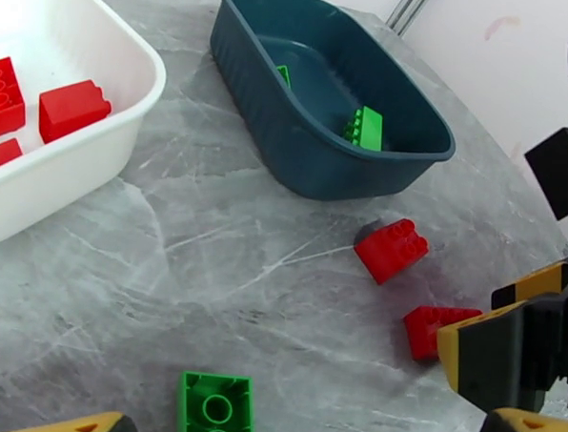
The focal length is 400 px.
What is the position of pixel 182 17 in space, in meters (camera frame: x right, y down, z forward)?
(-0.112, -0.214, 0.381)

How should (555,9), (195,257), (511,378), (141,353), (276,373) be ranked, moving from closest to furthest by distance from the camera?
1. (511,378)
2. (141,353)
3. (276,373)
4. (195,257)
5. (555,9)

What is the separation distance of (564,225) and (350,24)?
0.461m

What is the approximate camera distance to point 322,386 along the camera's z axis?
8.08 inches

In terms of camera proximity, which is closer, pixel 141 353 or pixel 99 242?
pixel 141 353

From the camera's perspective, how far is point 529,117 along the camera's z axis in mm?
551

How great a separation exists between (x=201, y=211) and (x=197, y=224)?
0.035ft

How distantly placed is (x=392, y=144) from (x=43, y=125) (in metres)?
0.297

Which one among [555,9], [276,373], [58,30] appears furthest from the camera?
[555,9]

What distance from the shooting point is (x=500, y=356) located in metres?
0.159

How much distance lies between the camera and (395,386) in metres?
0.222

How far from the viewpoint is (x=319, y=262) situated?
10.13 inches

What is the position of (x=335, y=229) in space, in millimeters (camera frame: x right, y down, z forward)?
(37, 9, 283)

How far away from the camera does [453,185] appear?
39.5 centimetres

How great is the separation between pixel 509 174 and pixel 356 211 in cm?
32.8

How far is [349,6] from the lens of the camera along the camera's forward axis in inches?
24.49

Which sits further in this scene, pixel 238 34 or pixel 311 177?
pixel 238 34

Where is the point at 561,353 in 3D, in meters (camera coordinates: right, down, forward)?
(0.129, 0.062, 0.143)

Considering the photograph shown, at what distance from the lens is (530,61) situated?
0.524 metres

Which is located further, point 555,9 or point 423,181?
point 555,9

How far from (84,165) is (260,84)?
0.452 ft

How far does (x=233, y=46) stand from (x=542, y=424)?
1.025ft

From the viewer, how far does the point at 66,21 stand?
0.829ft
